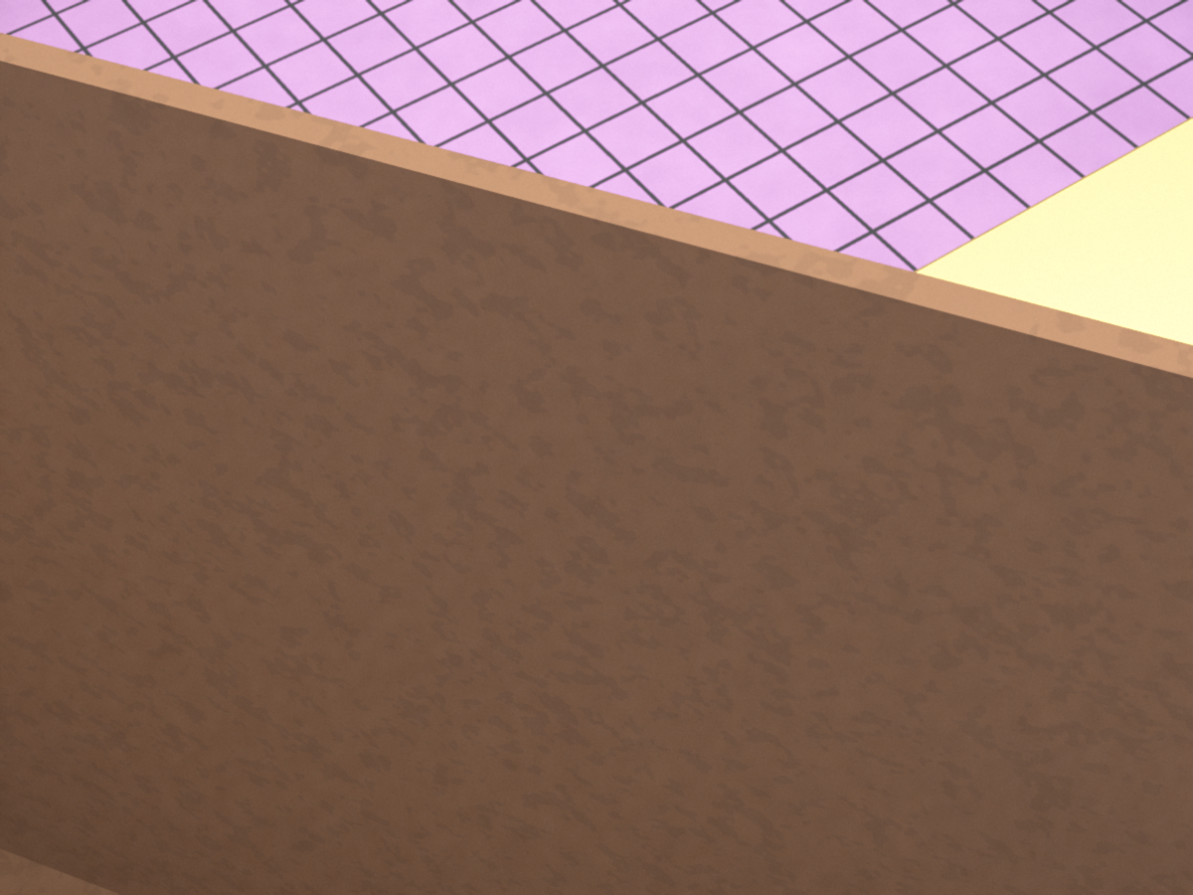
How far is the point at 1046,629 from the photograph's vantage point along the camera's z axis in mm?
237

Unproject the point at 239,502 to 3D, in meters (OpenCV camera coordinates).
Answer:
(-0.047, 0.007, 0.285)

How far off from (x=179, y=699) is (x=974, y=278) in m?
0.245

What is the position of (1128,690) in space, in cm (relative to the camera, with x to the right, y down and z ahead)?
(5.9, 2.7, 23.9)

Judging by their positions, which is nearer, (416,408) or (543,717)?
(416,408)

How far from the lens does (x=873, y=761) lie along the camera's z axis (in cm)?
27.1

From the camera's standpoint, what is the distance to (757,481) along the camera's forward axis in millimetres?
238

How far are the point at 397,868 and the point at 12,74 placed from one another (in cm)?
16.3

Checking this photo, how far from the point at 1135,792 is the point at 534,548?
0.077 meters

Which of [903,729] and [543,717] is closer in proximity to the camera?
[903,729]

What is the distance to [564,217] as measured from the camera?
21.7 centimetres

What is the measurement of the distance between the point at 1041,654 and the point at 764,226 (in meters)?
1.297

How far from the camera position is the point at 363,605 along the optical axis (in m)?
0.292

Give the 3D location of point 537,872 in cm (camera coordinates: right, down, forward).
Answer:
(-0.9, 6.6, 33.3)

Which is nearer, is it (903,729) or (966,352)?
(966,352)

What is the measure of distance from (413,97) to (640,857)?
4.440ft

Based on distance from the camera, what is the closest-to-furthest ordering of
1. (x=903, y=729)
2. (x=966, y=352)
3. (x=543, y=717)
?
(x=966, y=352) < (x=903, y=729) < (x=543, y=717)

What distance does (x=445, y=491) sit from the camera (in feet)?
0.864

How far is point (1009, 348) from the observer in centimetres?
20.6

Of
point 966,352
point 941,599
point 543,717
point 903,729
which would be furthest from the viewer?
point 543,717

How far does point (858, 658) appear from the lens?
0.255 m

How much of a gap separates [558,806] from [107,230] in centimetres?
11.3

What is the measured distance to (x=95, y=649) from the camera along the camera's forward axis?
33.6 centimetres
